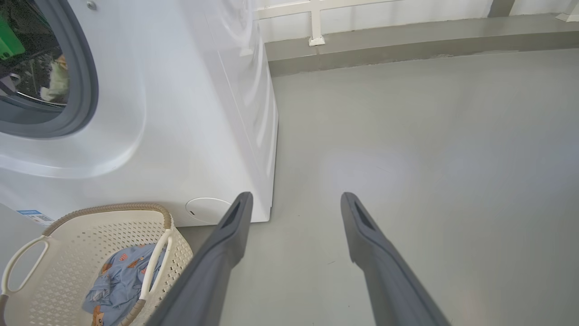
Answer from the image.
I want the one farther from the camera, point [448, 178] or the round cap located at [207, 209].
Point [448, 178]
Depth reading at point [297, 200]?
52.8 centimeters
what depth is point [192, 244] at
48.4 centimeters
